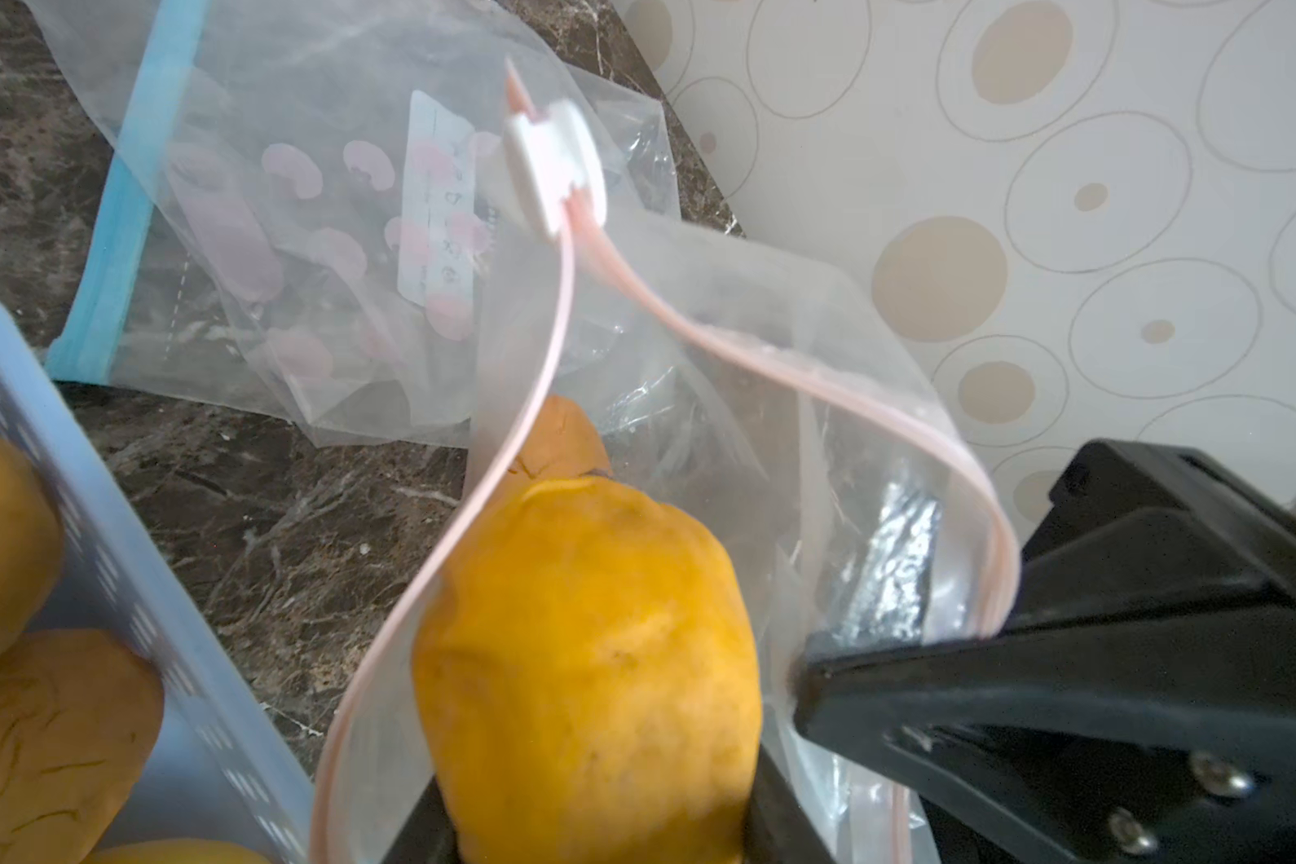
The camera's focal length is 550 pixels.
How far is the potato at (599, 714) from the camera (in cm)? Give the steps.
Actual size ≈ 4.8 cm
Edge pixels: (419, 714), (761, 714)
Apparent size = 761 − 419 = 342 px
Depth = focal length × actual size / apparent size = 550 × 4.8 / 342 = 7.7 cm
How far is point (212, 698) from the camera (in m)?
0.12
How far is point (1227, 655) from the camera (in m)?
0.09
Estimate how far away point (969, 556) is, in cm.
9.3
